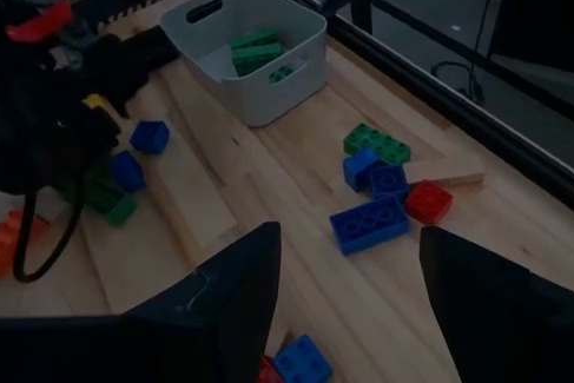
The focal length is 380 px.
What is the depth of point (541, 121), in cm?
148.9
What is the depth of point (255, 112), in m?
0.431
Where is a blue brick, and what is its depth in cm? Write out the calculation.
Location: (371, 223)
Edges: (337, 236), (403, 212)
Size in the image = sqrt((403 - 337)^2 + (236 - 212)^2) = 70 px
Real size: about 6.2 cm
Distance from the camera = focal length * real size / size in the image = 380 * 6.2 / 70 = 33.7 cm
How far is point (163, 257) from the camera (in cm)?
36.7
